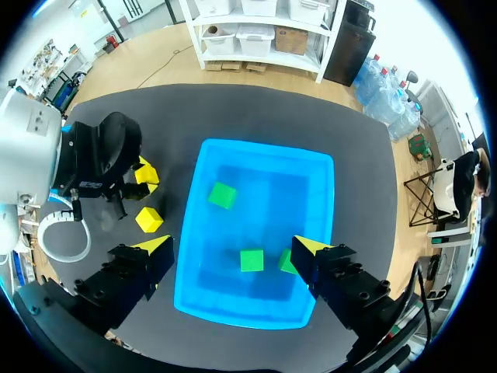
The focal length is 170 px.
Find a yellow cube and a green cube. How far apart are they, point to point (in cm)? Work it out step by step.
Yellow cube: pixel (145, 174), depth ≈ 24.5 cm
Green cube: pixel (223, 194), depth ≈ 22.1 cm
Gap across the image ≈ 13.8 cm
Depth gap = 24.5 - 22.1 = 2.4 cm
Distance = √(gap across the image² + depth gap²) = √(13.8² + 2.4²) = 14.0 cm
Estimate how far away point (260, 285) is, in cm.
21.2
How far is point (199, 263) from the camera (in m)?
0.226
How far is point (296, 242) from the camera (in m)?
0.098
